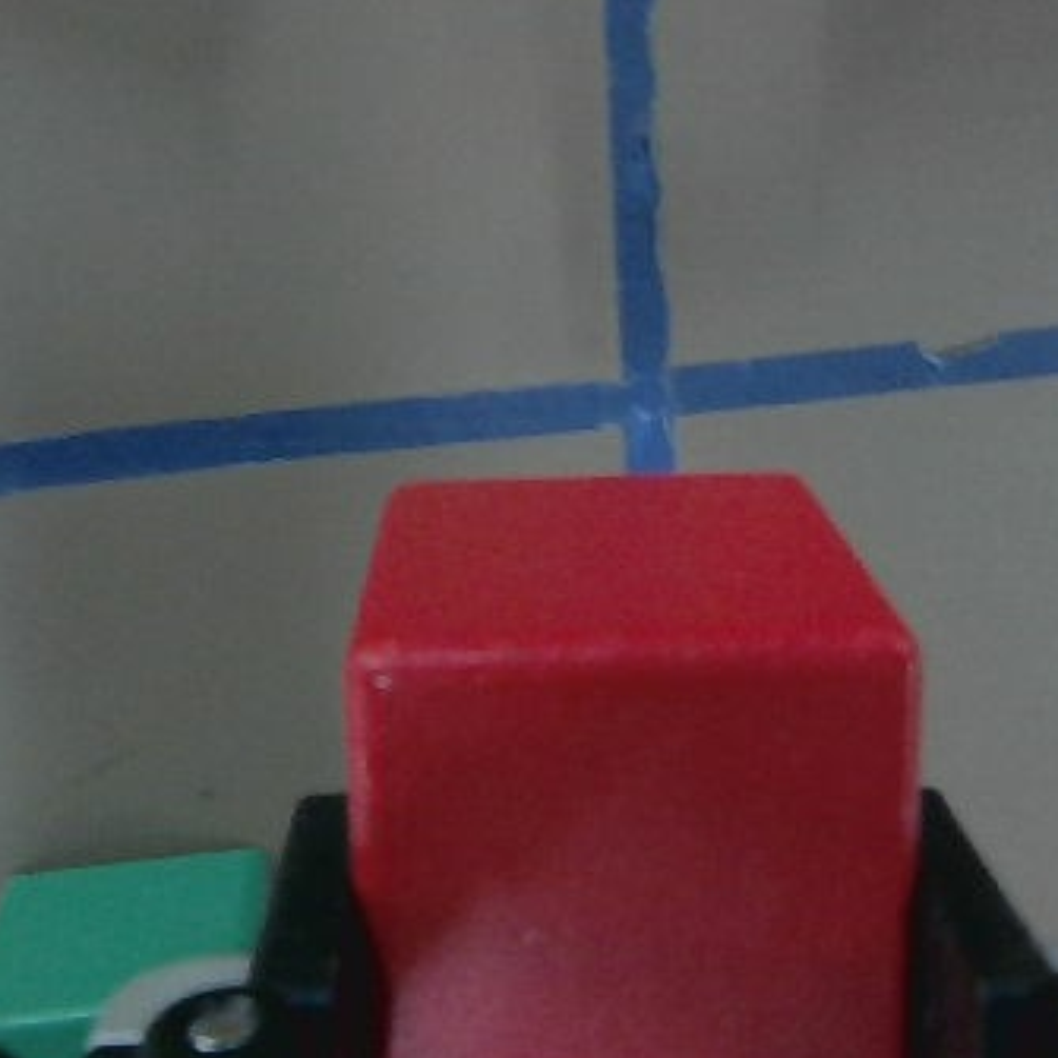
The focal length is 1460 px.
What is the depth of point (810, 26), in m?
0.27
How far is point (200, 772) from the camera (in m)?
0.28
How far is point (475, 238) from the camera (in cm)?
27.3
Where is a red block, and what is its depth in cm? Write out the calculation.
Location: (630, 690)
Edge pixels: (352, 787), (914, 787)
Span in pixels = 914 - 352 = 562 px
Real span ≈ 5.1 cm
Depth = focal length · real span / span in pixels = 1460 · 5.1 / 562 = 13.2 cm
